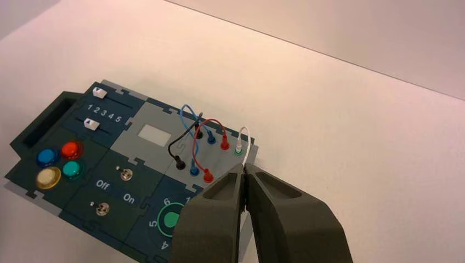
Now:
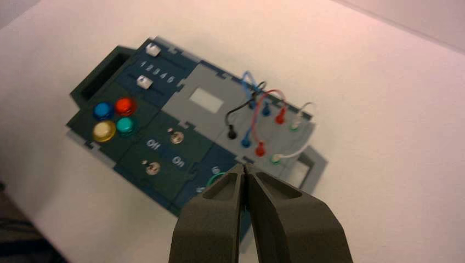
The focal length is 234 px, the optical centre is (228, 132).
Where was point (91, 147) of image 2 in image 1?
[34, 196]
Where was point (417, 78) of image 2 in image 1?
[343, 97]
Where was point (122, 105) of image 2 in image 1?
[68, 149]
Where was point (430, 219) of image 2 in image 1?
[371, 220]
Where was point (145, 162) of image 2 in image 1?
[92, 204]
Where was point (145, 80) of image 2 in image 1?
[92, 122]
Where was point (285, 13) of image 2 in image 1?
[226, 50]
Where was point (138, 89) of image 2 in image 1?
[85, 131]
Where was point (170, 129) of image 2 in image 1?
[117, 167]
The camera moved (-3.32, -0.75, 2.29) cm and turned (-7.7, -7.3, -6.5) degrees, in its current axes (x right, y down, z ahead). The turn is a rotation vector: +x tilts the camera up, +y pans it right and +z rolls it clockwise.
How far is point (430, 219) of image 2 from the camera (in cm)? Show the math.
In image 1: (371, 220)
Lens distortion: small
Without the rotation = (371, 220) rotated by (7.7, 7.3, 6.5) degrees = (397, 209)
Disparity in x = 397 − 430 = -33 px
Pixels from centre = 397 − 228 = 169 px
Depth = (focal length × move right − pixels from centre × move ahead) / disparity = (234 × (-3.32) − 169 × 2.29) / (-33) = (-776.88 − 387.01) / (-33) = -1163.89 / (-33) = 35.3 cm
